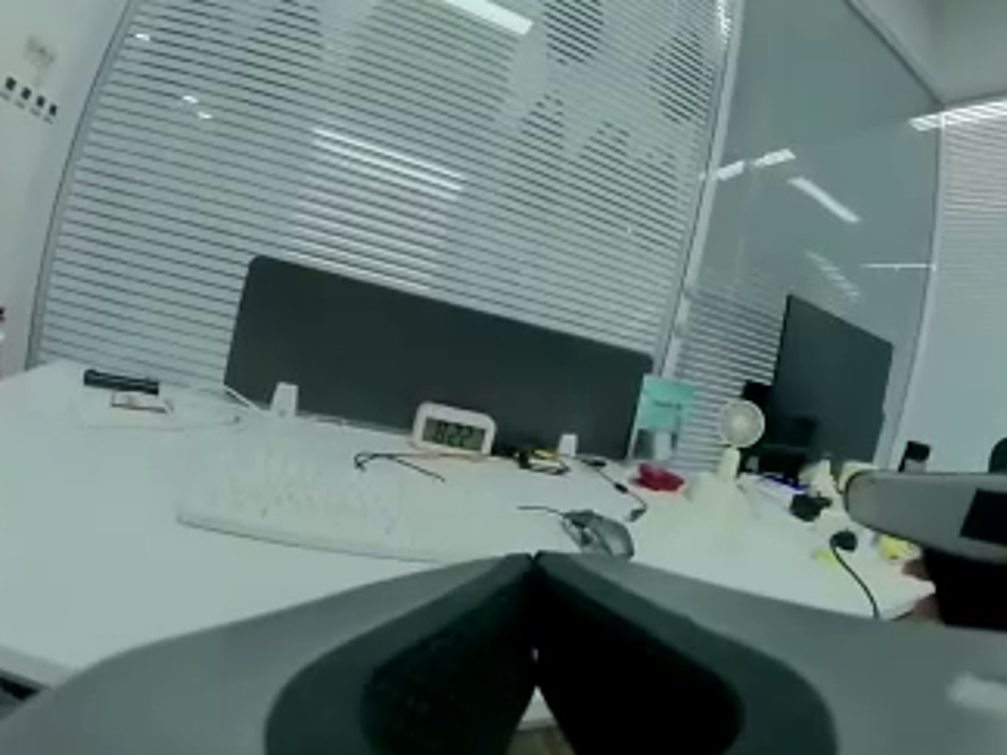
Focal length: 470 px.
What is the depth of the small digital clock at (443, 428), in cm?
80.1
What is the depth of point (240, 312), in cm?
67.4
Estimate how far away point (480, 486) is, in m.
0.681
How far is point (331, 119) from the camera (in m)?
0.755
